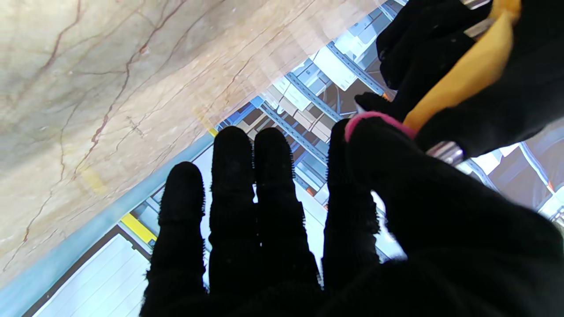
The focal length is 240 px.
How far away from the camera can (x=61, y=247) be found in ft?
1.233

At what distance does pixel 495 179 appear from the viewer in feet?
1.995

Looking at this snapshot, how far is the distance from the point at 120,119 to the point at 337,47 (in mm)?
537

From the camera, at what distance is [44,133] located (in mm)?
168

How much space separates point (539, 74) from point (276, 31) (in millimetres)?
281

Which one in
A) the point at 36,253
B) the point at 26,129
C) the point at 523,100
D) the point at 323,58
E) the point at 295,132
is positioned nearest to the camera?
the point at 523,100

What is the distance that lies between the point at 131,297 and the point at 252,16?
0.449 metres

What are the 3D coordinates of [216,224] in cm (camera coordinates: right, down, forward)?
(-2.8, 2.9, 10.4)

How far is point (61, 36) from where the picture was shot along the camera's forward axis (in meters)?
0.123

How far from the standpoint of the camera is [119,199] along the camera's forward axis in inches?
16.10

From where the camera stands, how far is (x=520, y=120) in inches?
3.36

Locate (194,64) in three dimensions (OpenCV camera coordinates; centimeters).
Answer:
(-8.6, -9.2, 23.5)

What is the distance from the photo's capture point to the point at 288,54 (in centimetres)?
43.5

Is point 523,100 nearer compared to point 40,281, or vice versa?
point 523,100

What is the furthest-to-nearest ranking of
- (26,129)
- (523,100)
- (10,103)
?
1. (26,129)
2. (10,103)
3. (523,100)

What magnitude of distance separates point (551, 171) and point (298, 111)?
78.2 cm

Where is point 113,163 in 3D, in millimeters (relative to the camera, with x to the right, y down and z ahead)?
(-201, 6, 286)

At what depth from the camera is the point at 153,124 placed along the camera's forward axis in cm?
27.8

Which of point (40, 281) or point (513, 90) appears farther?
point (40, 281)

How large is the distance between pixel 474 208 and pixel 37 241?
456 mm

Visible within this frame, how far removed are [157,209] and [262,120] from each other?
0.854 ft

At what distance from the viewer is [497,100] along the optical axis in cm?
8.8
